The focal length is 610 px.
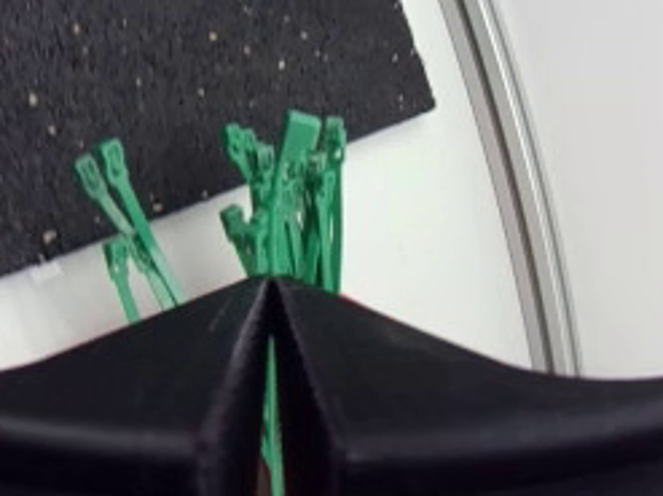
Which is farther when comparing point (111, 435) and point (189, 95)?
point (189, 95)

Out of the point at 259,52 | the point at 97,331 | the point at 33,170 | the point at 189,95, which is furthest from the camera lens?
the point at 259,52

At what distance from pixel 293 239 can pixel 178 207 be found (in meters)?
0.072

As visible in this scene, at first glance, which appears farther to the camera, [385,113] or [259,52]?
[385,113]

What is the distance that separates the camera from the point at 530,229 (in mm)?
537

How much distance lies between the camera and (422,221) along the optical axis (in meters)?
0.455

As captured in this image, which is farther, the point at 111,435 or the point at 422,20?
the point at 422,20

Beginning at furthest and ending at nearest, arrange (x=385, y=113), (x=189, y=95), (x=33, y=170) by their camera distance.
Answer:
(x=385, y=113) → (x=189, y=95) → (x=33, y=170)

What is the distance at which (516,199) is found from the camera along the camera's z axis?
1.766 ft

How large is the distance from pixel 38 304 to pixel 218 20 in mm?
178

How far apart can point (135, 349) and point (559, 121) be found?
527 millimetres

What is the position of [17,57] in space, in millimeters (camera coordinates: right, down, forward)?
(-137, -79, 231)

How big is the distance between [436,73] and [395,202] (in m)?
0.130

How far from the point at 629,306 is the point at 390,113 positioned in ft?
1.053

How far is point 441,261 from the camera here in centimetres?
47.2

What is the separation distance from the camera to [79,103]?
253 mm

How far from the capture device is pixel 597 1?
45.7 cm

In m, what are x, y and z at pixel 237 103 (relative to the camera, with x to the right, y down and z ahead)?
(-0.051, -0.078, 0.320)

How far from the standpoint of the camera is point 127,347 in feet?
0.213

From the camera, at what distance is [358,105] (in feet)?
1.279

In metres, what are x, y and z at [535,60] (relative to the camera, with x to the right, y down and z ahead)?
(0.188, -0.163, 0.515)

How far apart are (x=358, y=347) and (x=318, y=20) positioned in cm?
33.8

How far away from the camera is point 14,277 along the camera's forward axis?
0.241 metres
